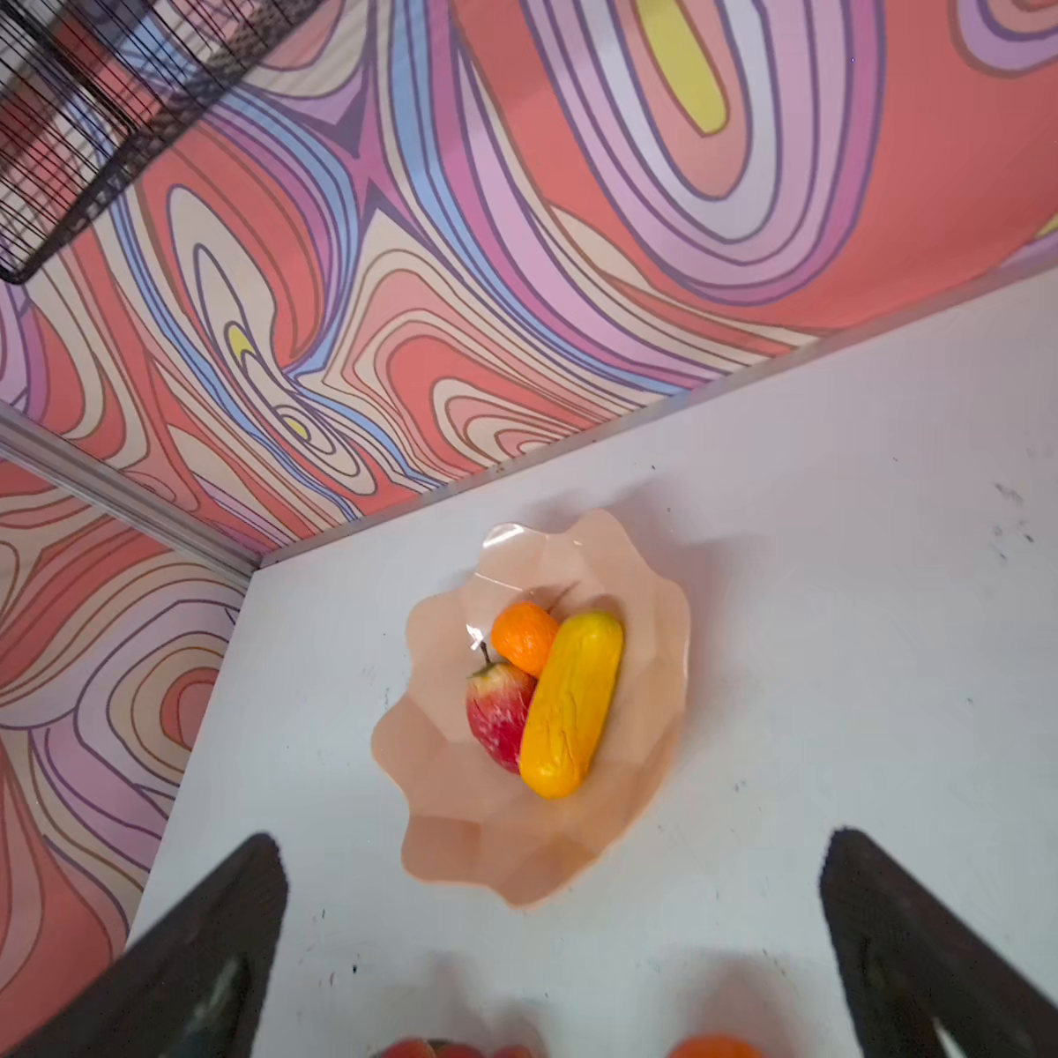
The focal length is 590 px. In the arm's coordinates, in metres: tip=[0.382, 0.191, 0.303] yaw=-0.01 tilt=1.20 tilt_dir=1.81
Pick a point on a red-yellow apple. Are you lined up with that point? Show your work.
Red-yellow apple: pixel (497, 711)
Going straight down, the gripper lands at: (860, 967)
Error right in the image ≈ -0.189 m
Error up in the image ≈ 0.146 m
Image right, in the arm's axes = (cos(yaw), sin(yaw)) = (cos(-0.01), sin(-0.01)) = (1.000, -0.010)
Image up, in the arm's axes = (-sin(yaw), cos(yaw)) = (0.010, 1.000)
Move = error right * image right + error up * image up = -0.189 * (1.000, -0.010) + 0.146 * (0.010, 1.000) = (-0.188, 0.148) m
New position = tip + move = (0.382, 0.191) + (-0.188, 0.148) = (0.194, 0.339) m
Length of the move = sqrt((-0.188)^2 + 0.148^2) = 0.239 m
Lined up (within 0.02 m)? 0.239 >= 0.02, so no
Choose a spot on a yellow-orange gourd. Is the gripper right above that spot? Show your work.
Yellow-orange gourd: pixel (570, 702)
Going straight down, the gripper lands at: (860, 967)
Error right in the image ≈ -0.131 m
Error up in the image ≈ 0.141 m
Image right, in the arm's axes = (cos(yaw), sin(yaw)) = (cos(-0.01), sin(-0.01)) = (1.000, -0.010)
Image up, in the arm's axes = (-sin(yaw), cos(yaw)) = (0.010, 1.000)
Move = error right * image right + error up * image up = -0.131 * (1.000, -0.010) + 0.141 * (0.010, 1.000) = (-0.130, 0.142) m
New position = tip + move = (0.382, 0.191) + (-0.130, 0.142) = (0.252, 0.333) m
Length of the move = sqrt((-0.130)^2 + 0.142^2) = 0.193 m
Lined up (within 0.02 m)? 0.193 >= 0.02, so no
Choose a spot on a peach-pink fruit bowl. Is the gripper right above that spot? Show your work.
Peach-pink fruit bowl: pixel (519, 852)
Going straight down, the gripper lands at: (860, 967)
Error right in the image ≈ -0.181 m
Error up in the image ≈ 0.062 m
Image right, in the arm's axes = (cos(yaw), sin(yaw)) = (cos(-0.01), sin(-0.01)) = (1.000, -0.010)
Image up, in the arm's axes = (-sin(yaw), cos(yaw)) = (0.010, 1.000)
Move = error right * image right + error up * image up = -0.181 * (1.000, -0.010) + 0.062 * (0.010, 1.000) = (-0.180, 0.064) m
New position = tip + move = (0.382, 0.191) + (-0.180, 0.064) = (0.202, 0.255) m
Length of the move = sqrt((-0.180)^2 + 0.064^2) = 0.191 m
Lined up (within 0.02 m)? 0.191 >= 0.02, so no
